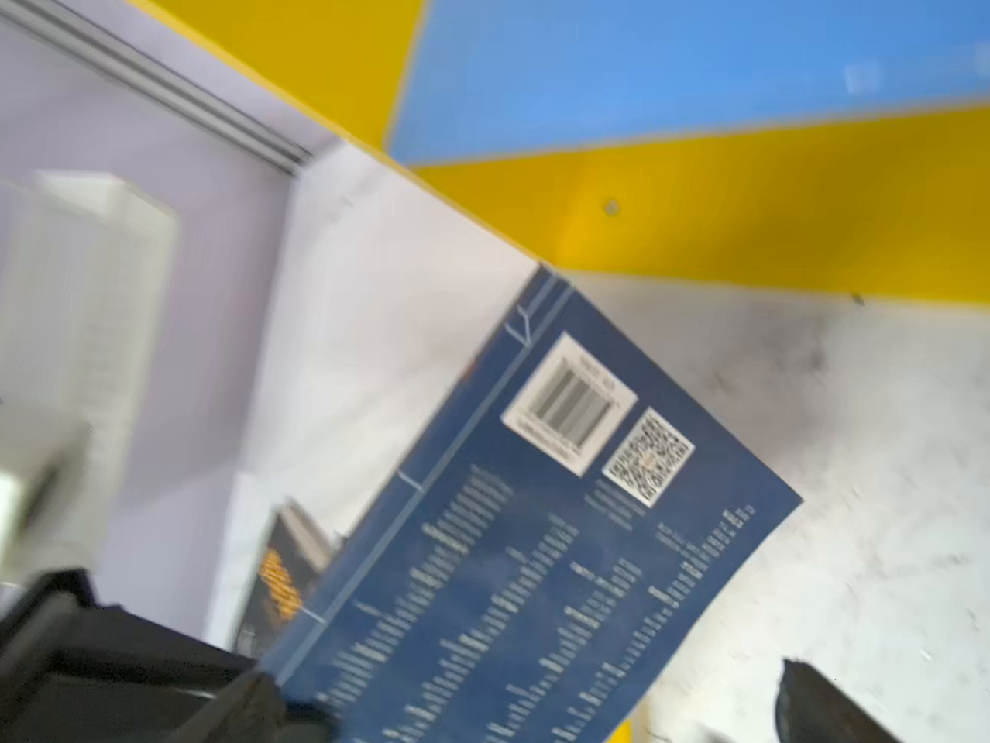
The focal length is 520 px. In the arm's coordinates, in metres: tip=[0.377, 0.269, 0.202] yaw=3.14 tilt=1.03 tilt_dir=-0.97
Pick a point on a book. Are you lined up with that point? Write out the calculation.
Book: pixel (572, 507)
Where the gripper would land if lowered straight down: (803, 626)
Offset right in the picture ≈ -0.025 m
Offset up in the picture ≈ 0.038 m
Picture right, in the arm's axes = (cos(yaw), sin(yaw)) = (cos(3.14), sin(3.14)) = (-1.000, 0.002)
Picture up, in the arm's axes = (-sin(yaw), cos(yaw)) = (-0.002, -1.000)
Move = offset right × picture right + offset up × picture up = -0.025 × (-1.000, 0.002) + 0.038 × (-0.002, -1.000) = (0.025, -0.038) m
New position = tip + move = (0.377, 0.269) + (0.025, -0.038) = (0.402, 0.231) m
Length of the move = √(0.025² + (-0.038)²) = 0.045 m
Lined up (within 0.02 m)? 0.045 ≥ 0.02, so no
